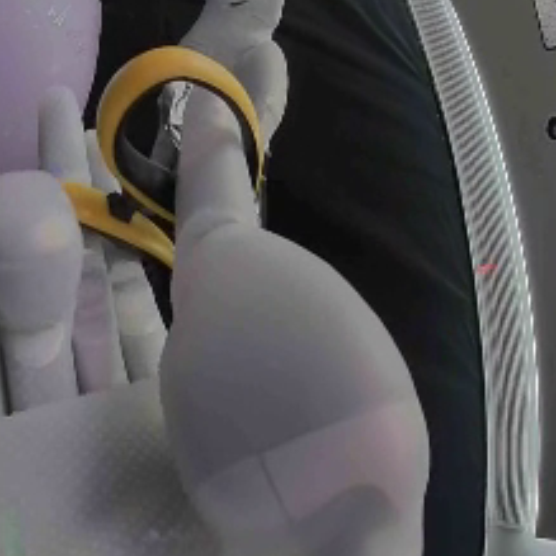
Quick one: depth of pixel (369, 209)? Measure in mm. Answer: 1117 millimetres.
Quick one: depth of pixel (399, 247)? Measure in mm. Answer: 1176 millimetres.
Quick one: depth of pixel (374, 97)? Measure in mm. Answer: 1231 millimetres.
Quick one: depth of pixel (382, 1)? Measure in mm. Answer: 1421 millimetres.
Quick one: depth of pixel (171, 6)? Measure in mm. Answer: 809 millimetres.
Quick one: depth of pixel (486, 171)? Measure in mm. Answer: 1345 millimetres.
